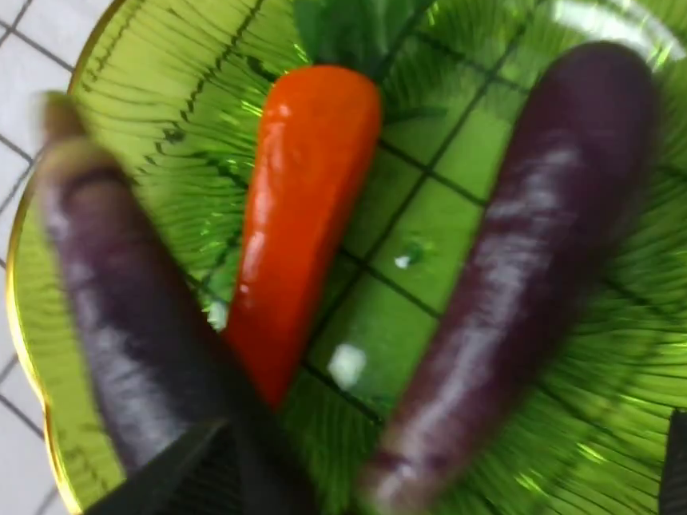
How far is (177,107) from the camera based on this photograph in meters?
0.258

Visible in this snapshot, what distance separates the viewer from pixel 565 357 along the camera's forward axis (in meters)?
0.208

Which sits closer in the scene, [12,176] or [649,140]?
[649,140]

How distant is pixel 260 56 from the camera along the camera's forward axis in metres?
0.259

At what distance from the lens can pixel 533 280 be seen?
0.185 metres

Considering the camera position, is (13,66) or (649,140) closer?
(649,140)

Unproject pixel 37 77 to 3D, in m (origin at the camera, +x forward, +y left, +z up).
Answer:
(0.295, 0.118, 0.070)

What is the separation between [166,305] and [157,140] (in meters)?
0.083

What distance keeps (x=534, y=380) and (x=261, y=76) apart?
0.143m

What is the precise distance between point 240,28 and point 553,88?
0.115 meters

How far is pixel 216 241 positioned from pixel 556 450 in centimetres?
13.1

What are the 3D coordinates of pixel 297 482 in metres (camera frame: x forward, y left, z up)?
(0.190, 0.012, -0.059)

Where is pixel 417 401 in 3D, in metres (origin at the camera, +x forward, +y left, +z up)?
(0.194, -0.020, -0.039)

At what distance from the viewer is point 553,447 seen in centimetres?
20.0

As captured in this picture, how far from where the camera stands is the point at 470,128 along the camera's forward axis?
23.4 cm

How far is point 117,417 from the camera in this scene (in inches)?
7.37

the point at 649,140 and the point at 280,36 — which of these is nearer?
the point at 649,140

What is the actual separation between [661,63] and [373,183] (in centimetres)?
9.7

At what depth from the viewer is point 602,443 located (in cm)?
19.5

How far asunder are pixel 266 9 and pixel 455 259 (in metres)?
0.111

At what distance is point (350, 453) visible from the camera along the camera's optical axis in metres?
0.228
